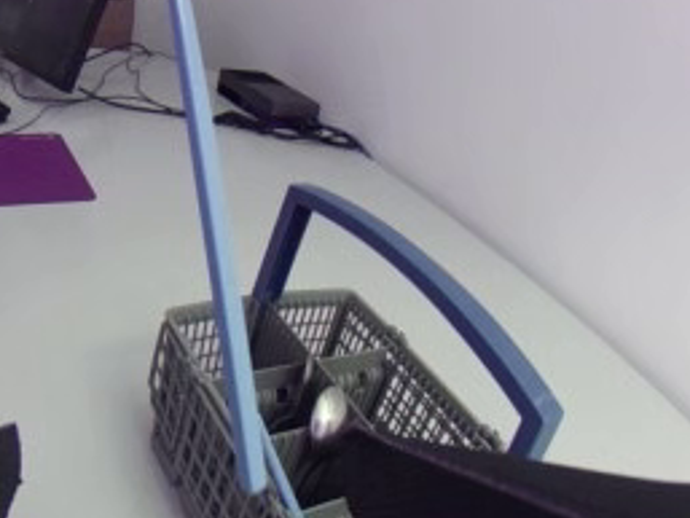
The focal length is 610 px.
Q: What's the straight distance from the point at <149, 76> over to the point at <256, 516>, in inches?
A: My estimate is 48.9 in.
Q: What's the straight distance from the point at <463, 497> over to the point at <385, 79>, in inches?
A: My estimate is 43.4 in.
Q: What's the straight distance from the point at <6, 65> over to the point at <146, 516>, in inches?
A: My estimate is 47.7 in.
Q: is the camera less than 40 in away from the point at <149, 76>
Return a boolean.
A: false
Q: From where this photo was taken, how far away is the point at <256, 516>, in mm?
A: Approximately 280 mm.
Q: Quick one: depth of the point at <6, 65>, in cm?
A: It's roughly 118.8 cm from the lens.
